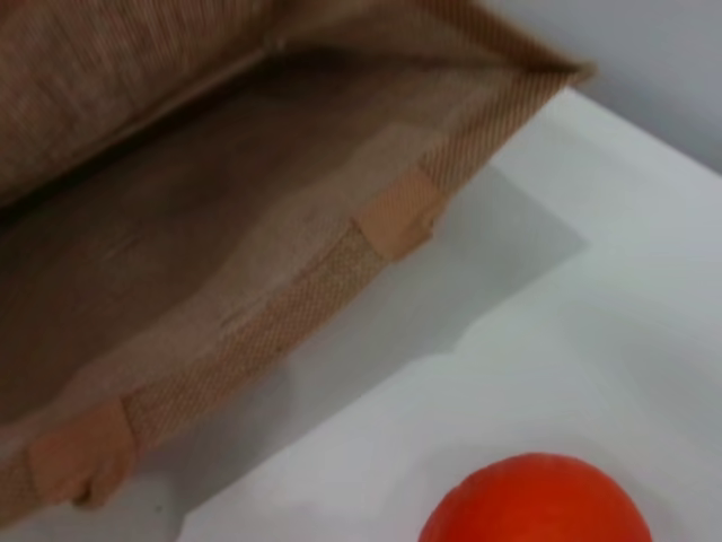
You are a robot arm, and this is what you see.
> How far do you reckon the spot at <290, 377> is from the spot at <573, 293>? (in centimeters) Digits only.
14.4
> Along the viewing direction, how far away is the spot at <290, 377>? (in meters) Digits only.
0.317
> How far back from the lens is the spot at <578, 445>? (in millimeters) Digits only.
293
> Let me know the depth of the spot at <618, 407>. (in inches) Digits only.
11.9
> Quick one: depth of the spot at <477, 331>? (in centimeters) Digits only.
32.7
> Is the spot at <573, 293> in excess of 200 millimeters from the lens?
Yes
